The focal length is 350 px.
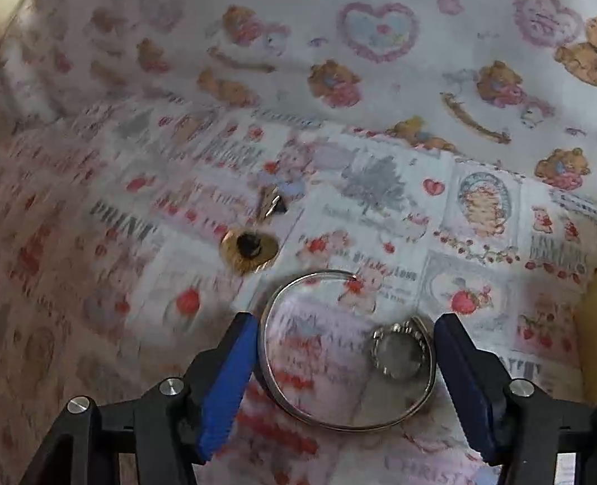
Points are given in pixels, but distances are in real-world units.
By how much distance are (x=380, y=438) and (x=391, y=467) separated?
1.1 centimetres

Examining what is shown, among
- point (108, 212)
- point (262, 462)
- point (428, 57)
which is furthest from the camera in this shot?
point (108, 212)

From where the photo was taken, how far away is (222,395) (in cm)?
8.6

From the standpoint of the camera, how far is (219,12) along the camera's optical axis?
13.7cm

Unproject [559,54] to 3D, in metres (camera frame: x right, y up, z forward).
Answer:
(0.094, 0.070, 0.085)

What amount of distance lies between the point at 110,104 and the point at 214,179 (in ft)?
0.486

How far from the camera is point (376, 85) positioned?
0.464ft

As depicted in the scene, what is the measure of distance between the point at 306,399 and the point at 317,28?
146 millimetres

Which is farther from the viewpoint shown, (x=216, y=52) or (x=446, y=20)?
(x=216, y=52)

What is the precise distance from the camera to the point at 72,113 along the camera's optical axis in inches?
10.63

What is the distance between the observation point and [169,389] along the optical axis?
0.079 m

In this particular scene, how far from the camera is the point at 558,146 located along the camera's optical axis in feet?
0.383

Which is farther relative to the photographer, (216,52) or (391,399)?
(216,52)

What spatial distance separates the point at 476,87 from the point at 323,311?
0.361 feet

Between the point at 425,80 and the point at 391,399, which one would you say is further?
the point at 425,80

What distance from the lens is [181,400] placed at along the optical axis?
7.6 centimetres

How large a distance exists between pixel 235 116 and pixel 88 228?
10.2cm

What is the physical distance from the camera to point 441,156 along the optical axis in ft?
0.506

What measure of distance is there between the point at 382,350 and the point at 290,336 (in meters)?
0.033

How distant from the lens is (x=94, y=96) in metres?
0.242

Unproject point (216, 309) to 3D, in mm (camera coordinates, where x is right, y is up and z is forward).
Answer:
(-31, -25, 126)

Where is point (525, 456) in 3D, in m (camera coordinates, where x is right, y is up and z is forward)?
(0.044, -0.044, 0.048)

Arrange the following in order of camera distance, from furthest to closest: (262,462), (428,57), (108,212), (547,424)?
(108,212) → (428,57) → (262,462) → (547,424)
